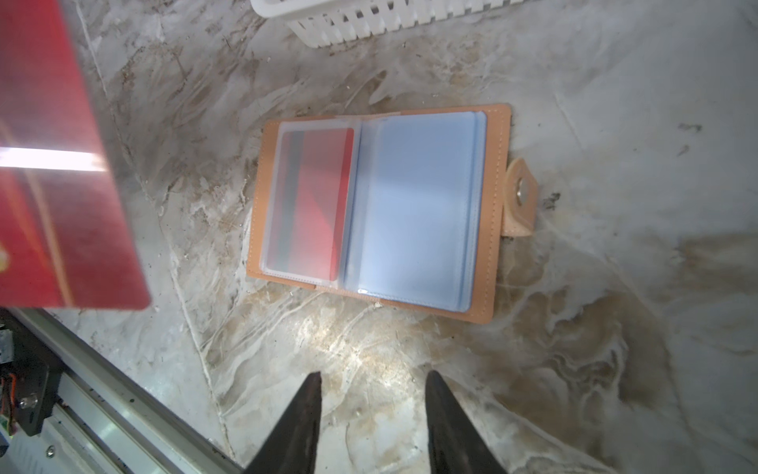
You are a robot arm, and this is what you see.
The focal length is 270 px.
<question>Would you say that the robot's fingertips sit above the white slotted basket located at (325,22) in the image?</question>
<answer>no</answer>
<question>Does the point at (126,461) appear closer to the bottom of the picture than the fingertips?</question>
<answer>yes</answer>
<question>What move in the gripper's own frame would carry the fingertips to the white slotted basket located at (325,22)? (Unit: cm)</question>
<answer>3.0 to the left, then 12.3 up, then 13.1 forward</answer>
